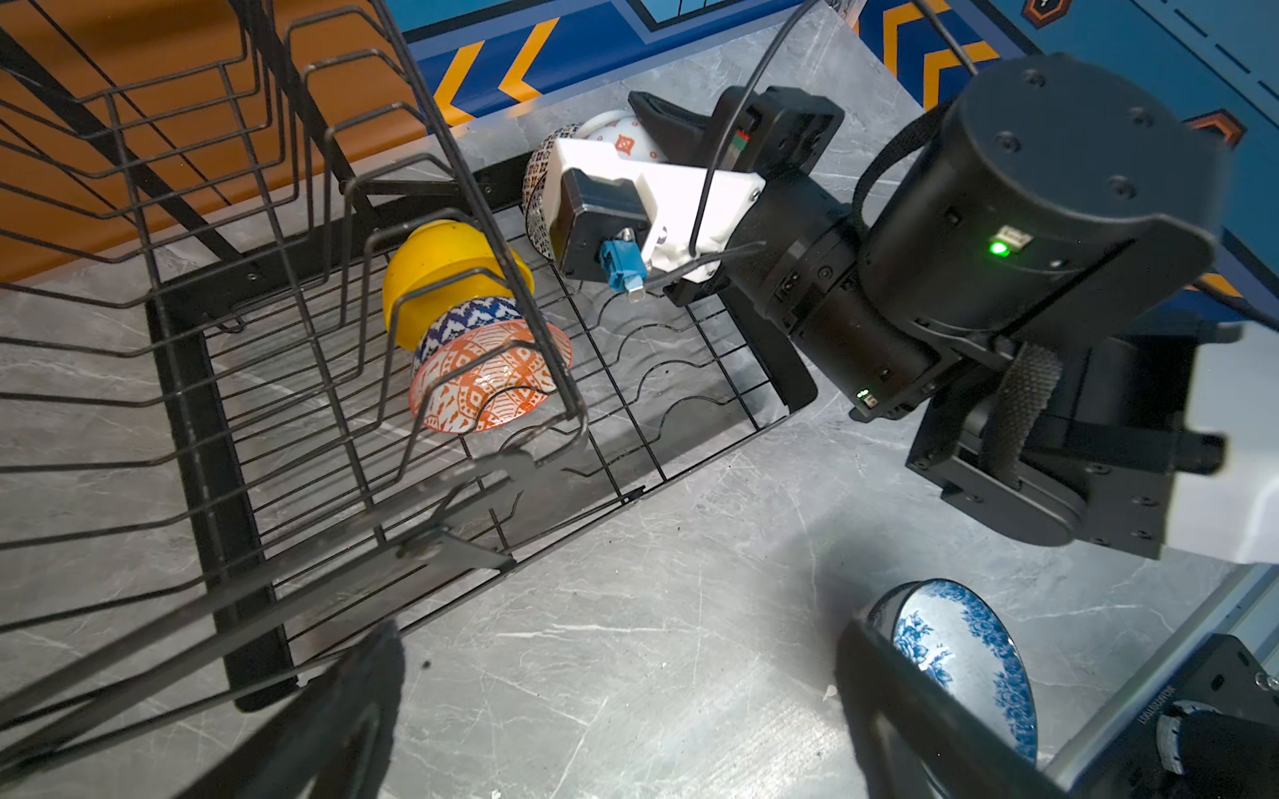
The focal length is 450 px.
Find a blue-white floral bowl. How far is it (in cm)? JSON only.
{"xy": [943, 628], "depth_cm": 32.1}
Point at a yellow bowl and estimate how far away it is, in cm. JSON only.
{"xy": [446, 248], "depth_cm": 29.5}
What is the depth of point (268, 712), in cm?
30.2
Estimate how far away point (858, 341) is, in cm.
19.1
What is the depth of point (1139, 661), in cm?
36.6
